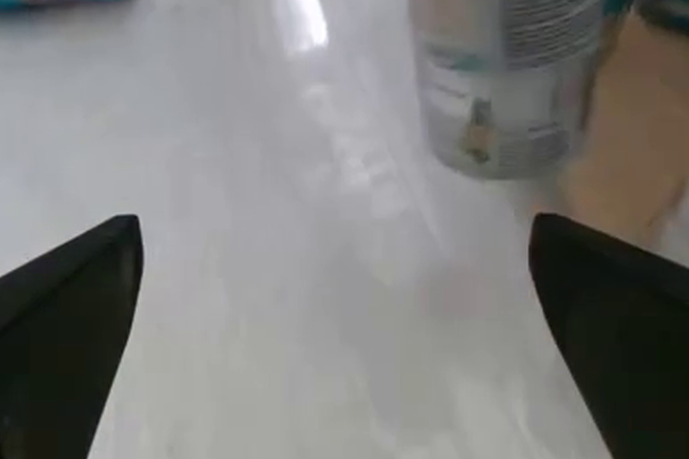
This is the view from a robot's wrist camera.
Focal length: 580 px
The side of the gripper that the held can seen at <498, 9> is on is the right.
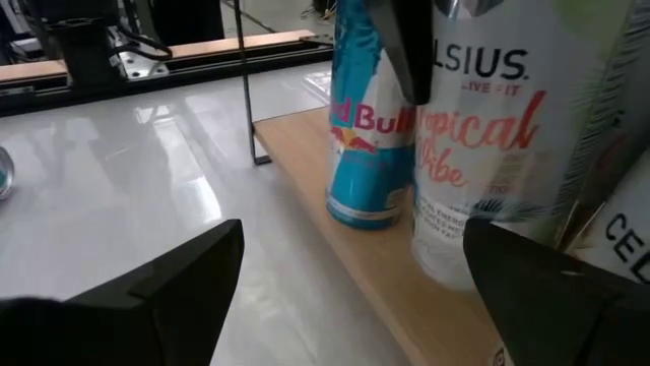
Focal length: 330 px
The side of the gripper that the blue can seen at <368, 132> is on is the right.
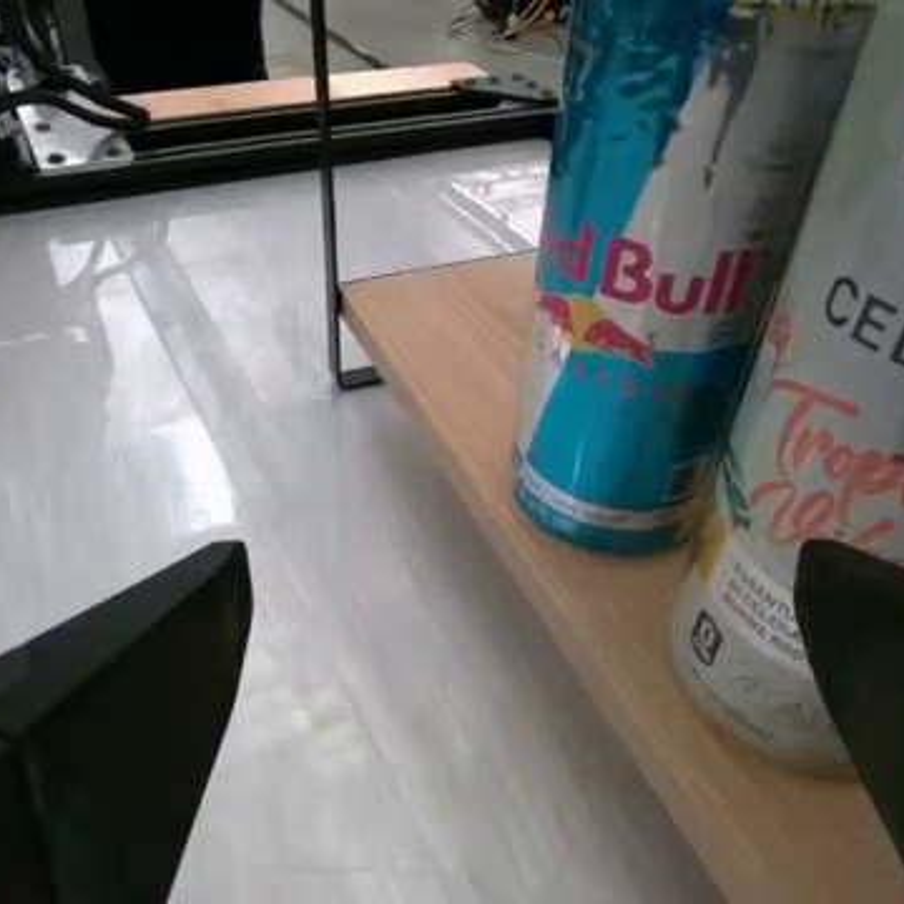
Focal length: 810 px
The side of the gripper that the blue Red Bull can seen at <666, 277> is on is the right.
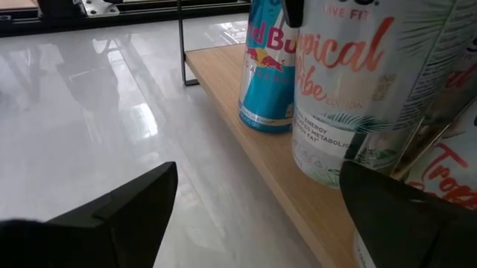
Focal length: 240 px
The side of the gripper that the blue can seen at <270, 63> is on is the right.
